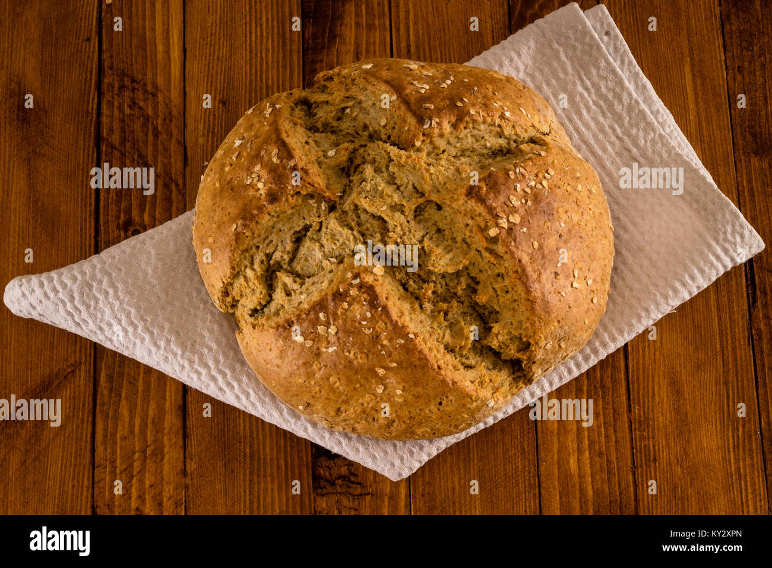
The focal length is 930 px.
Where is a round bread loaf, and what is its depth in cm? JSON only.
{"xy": [403, 244], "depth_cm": 47.0}
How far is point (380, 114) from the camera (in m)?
0.485
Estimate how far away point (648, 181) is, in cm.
56.4
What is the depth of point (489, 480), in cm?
58.2
